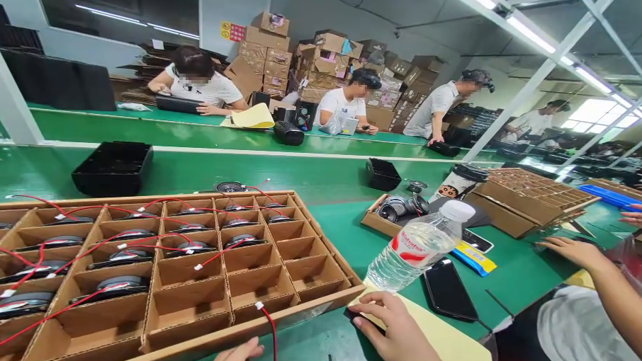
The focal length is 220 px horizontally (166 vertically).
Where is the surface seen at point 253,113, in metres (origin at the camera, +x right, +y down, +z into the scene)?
(-0.388, -0.509, 1.259)

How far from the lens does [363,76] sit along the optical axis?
5.920 ft

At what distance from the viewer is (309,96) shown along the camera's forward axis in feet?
14.017

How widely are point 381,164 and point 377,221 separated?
0.445m

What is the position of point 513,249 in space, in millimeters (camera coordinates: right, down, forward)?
(528, 253, 621)

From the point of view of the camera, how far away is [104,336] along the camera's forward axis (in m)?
0.223

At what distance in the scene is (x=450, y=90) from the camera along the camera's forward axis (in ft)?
7.370

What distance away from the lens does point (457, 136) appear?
2.518 metres

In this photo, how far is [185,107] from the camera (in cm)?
129.1

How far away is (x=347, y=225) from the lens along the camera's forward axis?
0.536 m

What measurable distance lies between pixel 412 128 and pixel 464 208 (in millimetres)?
2729

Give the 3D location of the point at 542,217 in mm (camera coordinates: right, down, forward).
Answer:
(617, 140, 635)

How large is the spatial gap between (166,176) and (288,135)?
531mm

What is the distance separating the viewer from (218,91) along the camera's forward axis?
1.385 m

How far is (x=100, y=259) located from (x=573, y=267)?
3.432ft

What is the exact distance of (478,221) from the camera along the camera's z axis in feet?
1.807

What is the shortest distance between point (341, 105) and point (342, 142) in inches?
25.64
